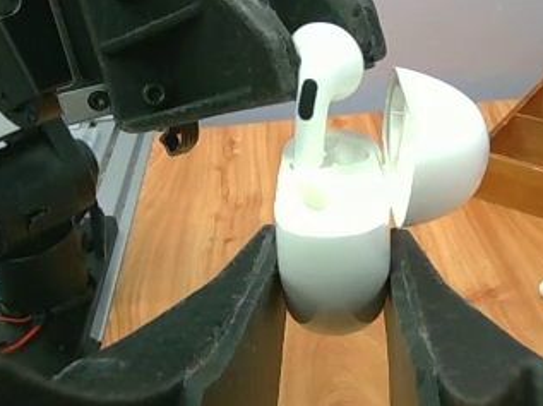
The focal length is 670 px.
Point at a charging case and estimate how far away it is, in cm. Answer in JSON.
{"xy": [334, 211], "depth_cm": 11.3}
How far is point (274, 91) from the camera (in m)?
0.13
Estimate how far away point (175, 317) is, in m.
0.09
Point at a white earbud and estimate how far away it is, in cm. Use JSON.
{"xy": [331, 59], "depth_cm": 12.4}
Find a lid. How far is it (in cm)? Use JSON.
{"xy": [434, 127], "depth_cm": 11.3}
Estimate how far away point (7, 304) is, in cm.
47.4
